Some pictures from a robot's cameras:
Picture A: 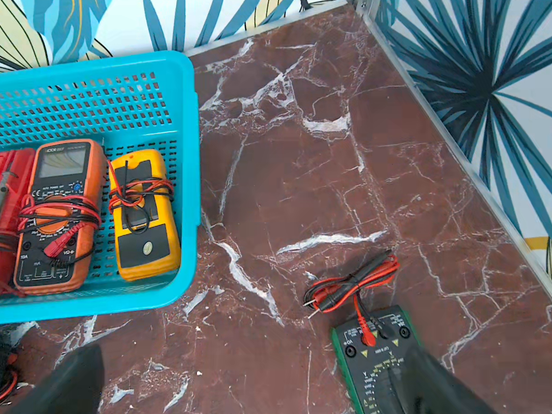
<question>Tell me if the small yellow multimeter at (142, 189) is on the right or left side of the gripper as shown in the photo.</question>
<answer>left</answer>
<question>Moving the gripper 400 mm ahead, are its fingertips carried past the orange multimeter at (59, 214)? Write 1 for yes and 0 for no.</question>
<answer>1</answer>
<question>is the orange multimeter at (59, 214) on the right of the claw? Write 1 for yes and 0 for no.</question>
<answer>0</answer>
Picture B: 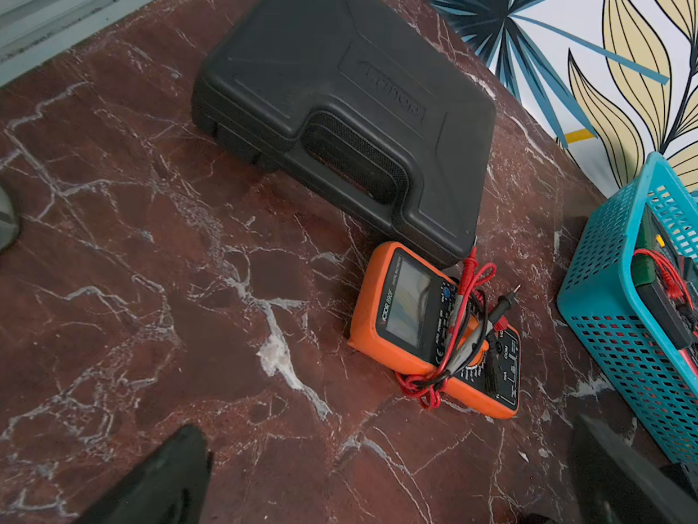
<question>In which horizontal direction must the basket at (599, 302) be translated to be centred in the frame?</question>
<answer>left</answer>
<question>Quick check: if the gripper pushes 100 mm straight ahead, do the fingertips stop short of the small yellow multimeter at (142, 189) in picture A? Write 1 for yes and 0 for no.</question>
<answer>1</answer>
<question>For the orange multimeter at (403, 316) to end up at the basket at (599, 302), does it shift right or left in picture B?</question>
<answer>right</answer>
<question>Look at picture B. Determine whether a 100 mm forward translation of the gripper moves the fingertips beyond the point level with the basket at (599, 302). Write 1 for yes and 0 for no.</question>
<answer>0</answer>
